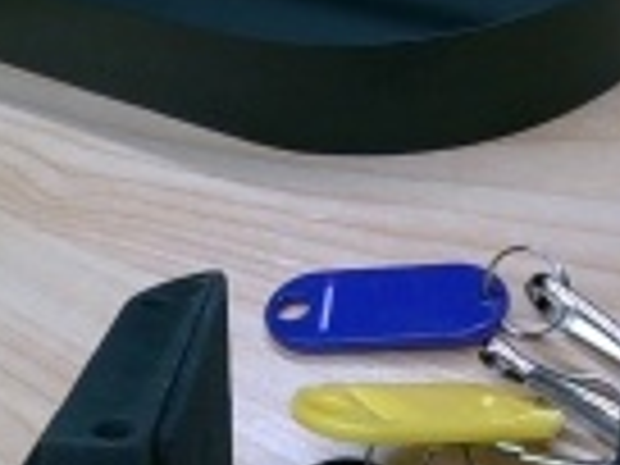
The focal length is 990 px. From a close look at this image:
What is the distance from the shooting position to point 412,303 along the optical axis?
18.9cm

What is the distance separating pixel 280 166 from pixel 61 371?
7.2 cm

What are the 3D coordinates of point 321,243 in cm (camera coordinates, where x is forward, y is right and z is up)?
(21.4, 0.3, -0.3)

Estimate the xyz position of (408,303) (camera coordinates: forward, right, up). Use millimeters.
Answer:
(189, 19, -14)

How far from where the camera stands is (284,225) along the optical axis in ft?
0.72

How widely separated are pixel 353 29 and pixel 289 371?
4.82 inches

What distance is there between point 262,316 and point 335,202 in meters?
0.04

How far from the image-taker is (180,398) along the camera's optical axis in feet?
0.26

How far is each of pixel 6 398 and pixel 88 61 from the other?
4.12 inches

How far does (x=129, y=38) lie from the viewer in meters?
0.25

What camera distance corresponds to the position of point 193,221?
225 mm

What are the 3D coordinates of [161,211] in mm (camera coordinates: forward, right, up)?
(229, -34, 4)

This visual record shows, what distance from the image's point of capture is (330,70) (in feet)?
0.72

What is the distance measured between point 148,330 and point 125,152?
162 millimetres

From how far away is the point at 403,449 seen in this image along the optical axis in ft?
0.54

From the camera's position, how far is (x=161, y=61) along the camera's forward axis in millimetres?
246

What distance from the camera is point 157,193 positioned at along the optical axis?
0.770 ft
